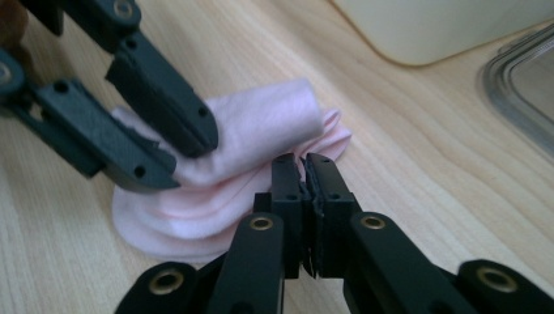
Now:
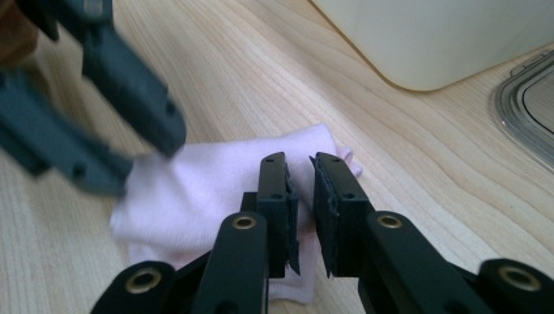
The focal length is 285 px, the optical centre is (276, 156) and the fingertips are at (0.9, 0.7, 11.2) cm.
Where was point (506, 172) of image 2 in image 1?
[490, 145]
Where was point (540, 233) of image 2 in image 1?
[519, 202]
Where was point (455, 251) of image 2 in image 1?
[440, 218]
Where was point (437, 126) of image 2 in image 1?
[426, 100]
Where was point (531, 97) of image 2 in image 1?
[516, 75]
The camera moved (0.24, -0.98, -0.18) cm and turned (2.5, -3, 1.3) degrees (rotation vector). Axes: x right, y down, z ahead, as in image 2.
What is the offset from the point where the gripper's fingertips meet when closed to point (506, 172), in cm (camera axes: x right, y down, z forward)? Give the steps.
Same point in image 1: (490, 145)
Lens distortion: small
With the camera's turn undone = (490, 145) rotated by (-2.5, 3, -1.3) degrees = (514, 152)
Shift in y = 152 - 172 = -20 px
Pixels from centre = 152 - 156 = -4 px
Depth = (focal length * move down - pixels from centre * move ahead) / shift = (285 * (-0.98) - (-4) * (-0.18)) / (-20) = (-279.3 - 0.72) / (-20) = -280.02 / (-20) = 14.0 cm
Right of the camera = (x - centre x) * depth / focal length = (506 - 276) * 14.0 / 285 = 11.3 cm
Down from the camera = (y - centre y) * depth / focal length = (172 - 156) * 14.0 / 285 = 0.8 cm
Offset = (right, down, depth) - fingertips = (11.3, 0.8, 14.0) - (0.9, 0.7, 11.2) = (10.4, 0.1, 2.8) cm
Is that point where the fingertips would close? no
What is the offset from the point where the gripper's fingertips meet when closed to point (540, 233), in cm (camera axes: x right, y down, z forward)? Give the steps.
Same point in image 1: (519, 202)
Lens distortion: small
With the camera's turn undone = (519, 202) rotated by (-2.5, 3, -1.3) degrees = (549, 211)
Shift in y = 211 - 233 = -22 px
Pixels from centre = 211 - 156 = 55 px
Depth = (focal length * move down - pixels from centre * move ahead) / shift = (285 * (-0.98) - 55 * (-0.18)) / (-22) = (-279.3 - (-9.9)) / (-22) = -269.4 / (-22) = 12.2 cm
Right of the camera = (x - centre x) * depth / focal length = (540 - 276) * 12.2 / 285 = 11.3 cm
Down from the camera = (y - centre y) * depth / focal length = (233 - 156) * 12.2 / 285 = 3.3 cm
Offset = (right, down, depth) - fingertips = (11.3, 3.3, 12.2) - (0.9, 0.7, 11.2) = (10.4, 2.6, 1.0) cm
Is that point where the fingertips would close? no
